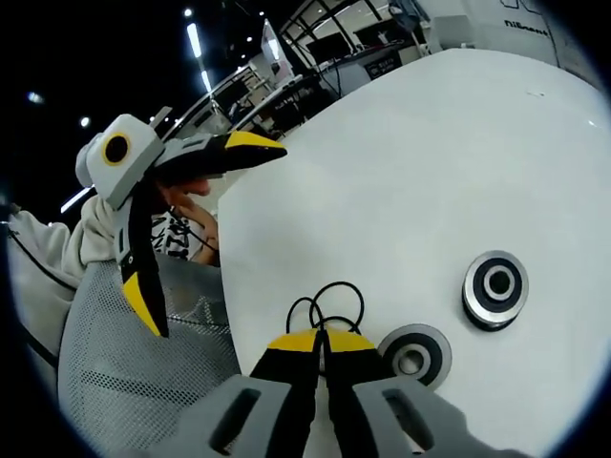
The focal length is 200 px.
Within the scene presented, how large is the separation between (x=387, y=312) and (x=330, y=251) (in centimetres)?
7.3

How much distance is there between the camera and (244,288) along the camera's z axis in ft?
0.67

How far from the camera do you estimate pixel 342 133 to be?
309 mm

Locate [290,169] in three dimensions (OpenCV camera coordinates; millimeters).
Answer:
(-42, -108, 321)

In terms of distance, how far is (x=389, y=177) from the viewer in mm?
186

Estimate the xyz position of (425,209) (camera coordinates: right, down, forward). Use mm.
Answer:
(87, -20, 143)

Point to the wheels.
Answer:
(495,286)

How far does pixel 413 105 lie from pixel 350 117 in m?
0.13

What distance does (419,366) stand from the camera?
0.07 m

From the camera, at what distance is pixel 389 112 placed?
0.907 ft

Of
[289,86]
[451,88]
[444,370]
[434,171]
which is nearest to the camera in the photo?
[444,370]

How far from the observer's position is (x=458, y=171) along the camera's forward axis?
142 mm

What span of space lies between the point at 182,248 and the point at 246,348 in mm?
605

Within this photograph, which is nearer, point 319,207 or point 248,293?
point 248,293

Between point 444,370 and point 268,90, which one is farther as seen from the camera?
point 268,90

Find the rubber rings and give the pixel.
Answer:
[332, 298]

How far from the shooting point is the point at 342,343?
0.09 m

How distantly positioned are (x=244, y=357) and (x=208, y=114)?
5.68m

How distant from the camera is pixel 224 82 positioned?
11.977 feet
